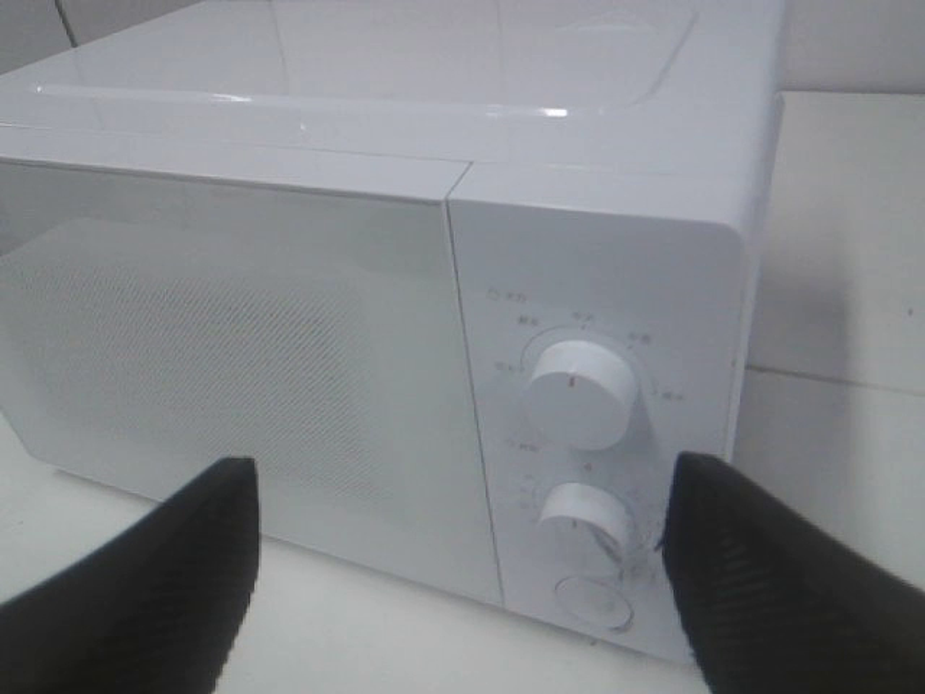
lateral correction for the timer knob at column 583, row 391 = right
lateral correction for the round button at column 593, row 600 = right
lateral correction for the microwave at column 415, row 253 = left
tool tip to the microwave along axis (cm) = 15
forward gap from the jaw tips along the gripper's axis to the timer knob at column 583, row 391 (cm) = 12
